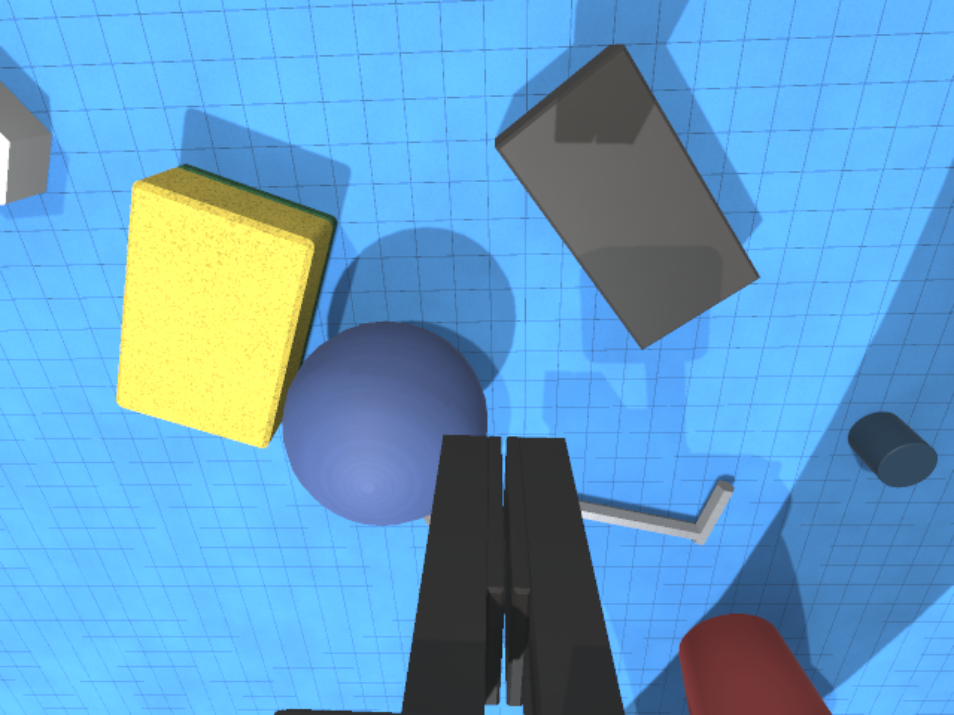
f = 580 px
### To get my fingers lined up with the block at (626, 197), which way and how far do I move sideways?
1.6 in to the right

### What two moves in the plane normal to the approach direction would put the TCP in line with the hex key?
3.1 in to the right, 4.5 in down

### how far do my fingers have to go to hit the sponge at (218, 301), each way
3.7 in to the left, 0.2 in up, 3.7 in forward

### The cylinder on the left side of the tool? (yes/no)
No

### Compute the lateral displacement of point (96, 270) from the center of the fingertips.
6.3 in to the left

